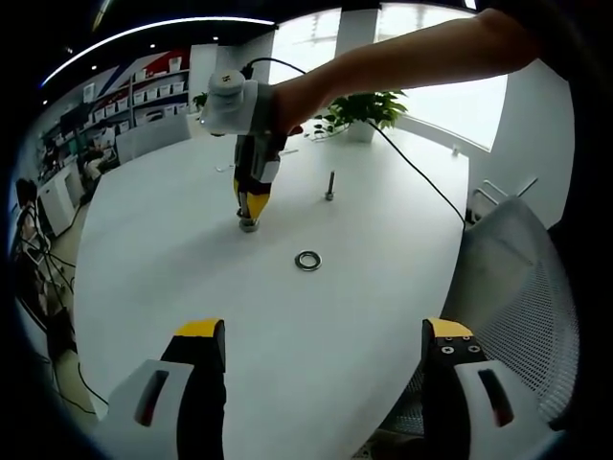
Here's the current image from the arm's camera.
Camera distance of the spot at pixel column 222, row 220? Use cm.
31.9
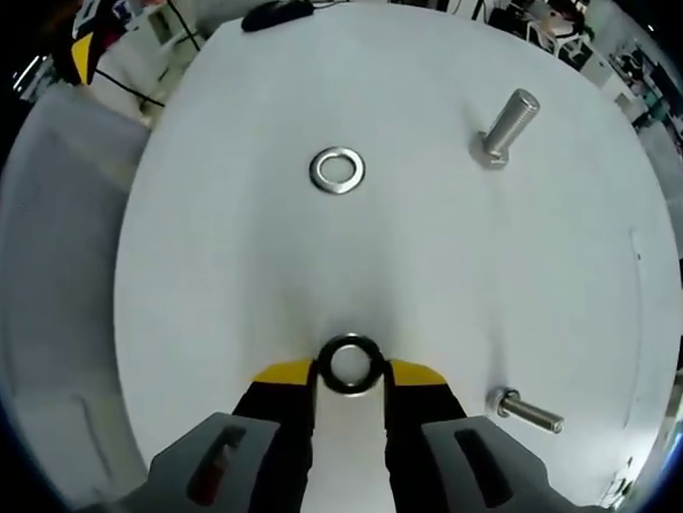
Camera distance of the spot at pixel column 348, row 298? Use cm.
12.9
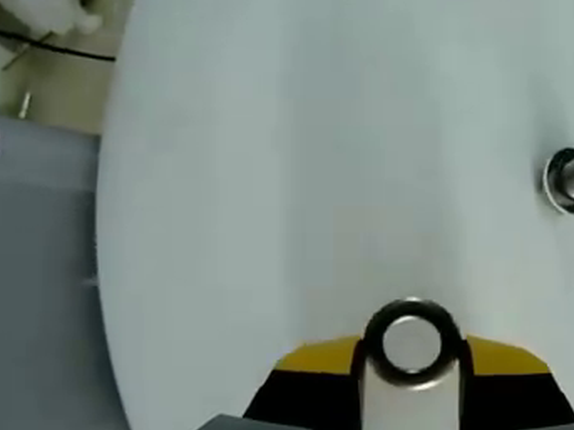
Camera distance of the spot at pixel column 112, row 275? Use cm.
22.7
